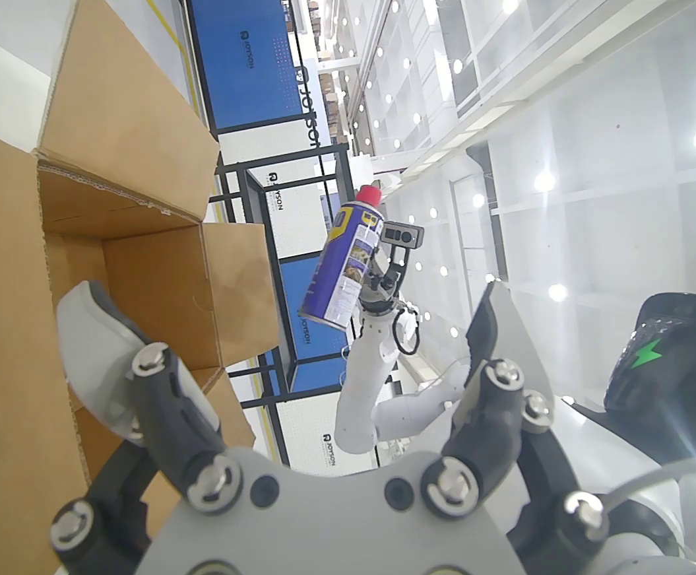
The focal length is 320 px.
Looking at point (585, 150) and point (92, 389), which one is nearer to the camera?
point (92, 389)

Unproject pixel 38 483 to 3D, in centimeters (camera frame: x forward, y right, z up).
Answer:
(14.0, -15.2, -9.7)

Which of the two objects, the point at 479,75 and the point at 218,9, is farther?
the point at 479,75

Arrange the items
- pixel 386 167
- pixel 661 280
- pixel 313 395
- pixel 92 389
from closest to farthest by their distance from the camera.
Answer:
1. pixel 92 389
2. pixel 313 395
3. pixel 661 280
4. pixel 386 167

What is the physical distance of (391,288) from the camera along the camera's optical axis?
1.627ft

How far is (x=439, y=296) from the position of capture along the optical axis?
6.547 metres

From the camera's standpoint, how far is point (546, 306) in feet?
15.172

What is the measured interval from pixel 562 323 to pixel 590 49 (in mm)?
3485

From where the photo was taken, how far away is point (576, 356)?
14.411ft

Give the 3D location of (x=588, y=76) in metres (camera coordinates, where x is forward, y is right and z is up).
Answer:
(3.667, 2.965, 2.584)

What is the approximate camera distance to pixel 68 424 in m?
0.173

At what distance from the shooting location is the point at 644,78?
10.594 ft

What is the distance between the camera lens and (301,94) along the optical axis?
3.273 metres

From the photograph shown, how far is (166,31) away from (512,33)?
4258mm

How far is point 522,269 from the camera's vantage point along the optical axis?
4824 millimetres

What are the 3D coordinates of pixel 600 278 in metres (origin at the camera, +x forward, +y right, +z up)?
(4.016, 3.189, 0.106)

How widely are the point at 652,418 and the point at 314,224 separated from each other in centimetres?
304.5

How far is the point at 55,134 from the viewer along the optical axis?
0.594 ft

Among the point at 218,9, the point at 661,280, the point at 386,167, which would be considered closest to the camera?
the point at 218,9

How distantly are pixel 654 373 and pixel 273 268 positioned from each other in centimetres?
115.6

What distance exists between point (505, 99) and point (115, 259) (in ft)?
16.552

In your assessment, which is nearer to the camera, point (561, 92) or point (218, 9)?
point (218, 9)

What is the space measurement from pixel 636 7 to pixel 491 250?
3414mm
